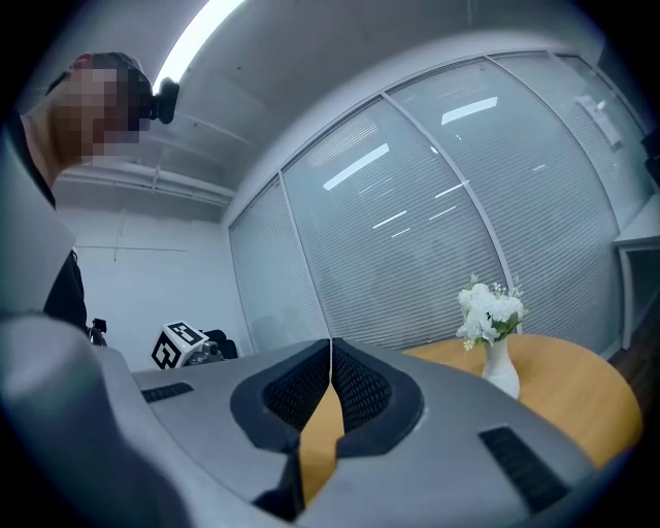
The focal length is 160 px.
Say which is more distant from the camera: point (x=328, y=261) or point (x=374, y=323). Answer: point (x=328, y=261)
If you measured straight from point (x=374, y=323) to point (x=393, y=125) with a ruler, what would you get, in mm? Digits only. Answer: 1278
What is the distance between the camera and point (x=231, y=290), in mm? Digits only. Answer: 1715
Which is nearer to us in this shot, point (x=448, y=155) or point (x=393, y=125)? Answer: point (x=448, y=155)
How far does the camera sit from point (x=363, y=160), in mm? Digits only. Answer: 907
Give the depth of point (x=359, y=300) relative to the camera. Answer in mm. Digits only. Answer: 929
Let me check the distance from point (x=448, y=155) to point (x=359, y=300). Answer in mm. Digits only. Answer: 993
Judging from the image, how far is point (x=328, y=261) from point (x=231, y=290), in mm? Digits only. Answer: 1422
